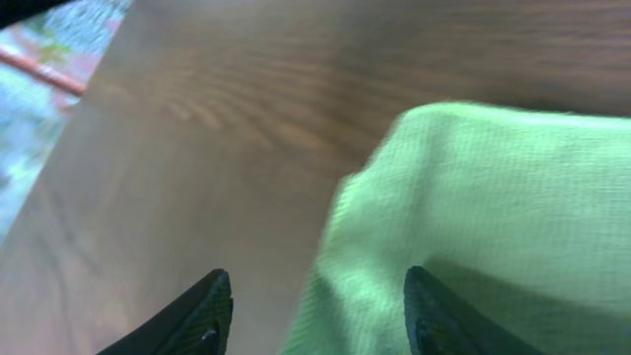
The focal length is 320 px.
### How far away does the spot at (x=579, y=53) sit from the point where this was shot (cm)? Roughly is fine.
It's 13 centimeters away.

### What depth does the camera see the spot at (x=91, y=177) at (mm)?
Its depth is about 424 millimeters.

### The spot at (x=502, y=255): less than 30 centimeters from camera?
Yes

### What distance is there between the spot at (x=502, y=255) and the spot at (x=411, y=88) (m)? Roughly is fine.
The distance is about 0.10 meters.

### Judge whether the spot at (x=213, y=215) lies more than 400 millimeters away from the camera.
No

